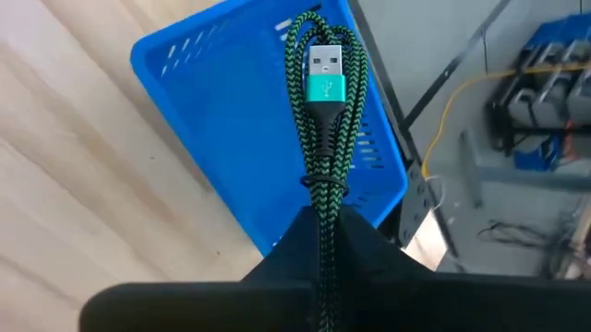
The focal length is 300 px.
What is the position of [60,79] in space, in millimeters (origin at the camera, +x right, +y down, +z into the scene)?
(-108, -41, 139)

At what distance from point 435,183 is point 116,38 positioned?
2108mm

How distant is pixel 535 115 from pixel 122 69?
2.713 meters

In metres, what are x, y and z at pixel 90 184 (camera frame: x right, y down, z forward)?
(-0.101, 0.008, 0.150)

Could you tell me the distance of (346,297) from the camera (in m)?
0.076

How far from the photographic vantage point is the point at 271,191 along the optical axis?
214 mm

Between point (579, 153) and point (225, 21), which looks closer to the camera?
point (225, 21)

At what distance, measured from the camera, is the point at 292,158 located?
0.726 ft

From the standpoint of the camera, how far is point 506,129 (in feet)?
7.716

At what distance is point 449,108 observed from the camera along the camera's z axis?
1.986m

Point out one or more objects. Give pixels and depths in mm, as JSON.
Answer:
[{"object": "blue basket", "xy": [223, 121], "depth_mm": 187}]

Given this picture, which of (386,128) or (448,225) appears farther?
(448,225)

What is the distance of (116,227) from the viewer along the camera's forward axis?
158 millimetres

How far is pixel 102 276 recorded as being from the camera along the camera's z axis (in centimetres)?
15.7

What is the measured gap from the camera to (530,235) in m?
1.270

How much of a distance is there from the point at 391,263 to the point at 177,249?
0.147 m

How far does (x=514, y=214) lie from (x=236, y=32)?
343.6cm

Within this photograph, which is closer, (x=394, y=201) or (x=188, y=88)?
(x=188, y=88)
